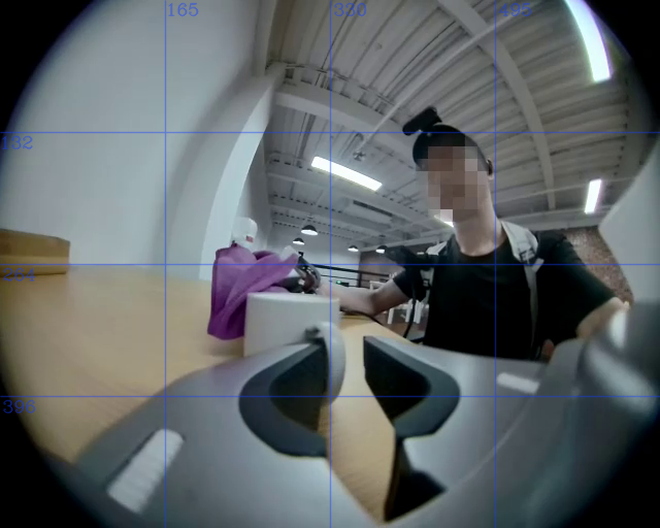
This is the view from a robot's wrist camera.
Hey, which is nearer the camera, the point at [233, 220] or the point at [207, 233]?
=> point at [207, 233]
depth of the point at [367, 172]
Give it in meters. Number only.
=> 2.71
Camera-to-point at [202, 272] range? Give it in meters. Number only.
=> 0.79
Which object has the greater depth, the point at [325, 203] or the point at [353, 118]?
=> point at [325, 203]
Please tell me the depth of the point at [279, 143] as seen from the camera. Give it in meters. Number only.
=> 2.14
